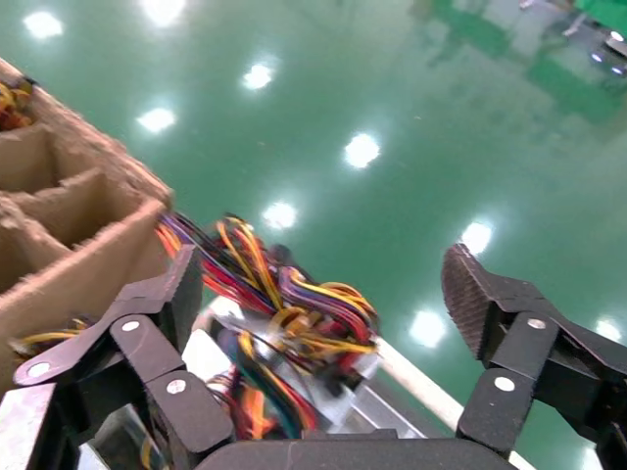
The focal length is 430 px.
Input: Depth check: is the spot at (x=23, y=227) in front of the spot at (x=128, y=171) from the camera's point of view? Write 1 for yes and 0 for no.
Output: 1
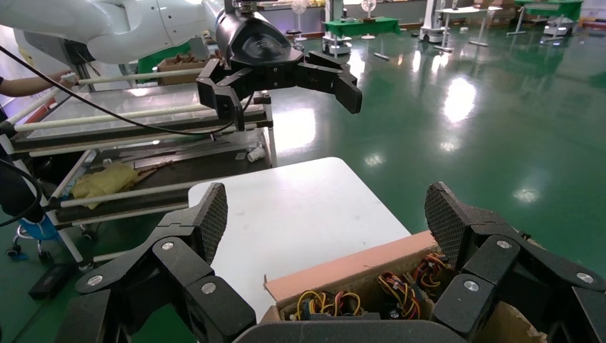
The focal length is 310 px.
Input: Depth check: is the spot at (x=296, y=291) in front of the spot at (x=370, y=216) from the camera's point of view? Write 1 for yes and 0 for no.
Output: 1
